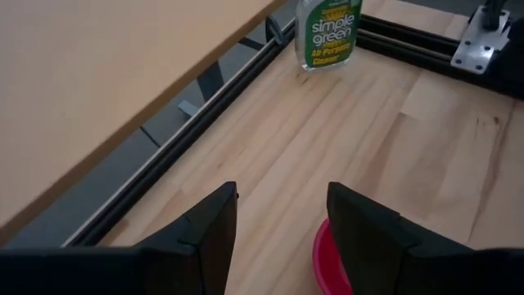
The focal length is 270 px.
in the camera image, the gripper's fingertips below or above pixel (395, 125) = below
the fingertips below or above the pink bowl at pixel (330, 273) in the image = above
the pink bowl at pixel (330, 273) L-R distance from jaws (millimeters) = 60 right
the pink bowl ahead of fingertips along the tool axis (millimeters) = 123
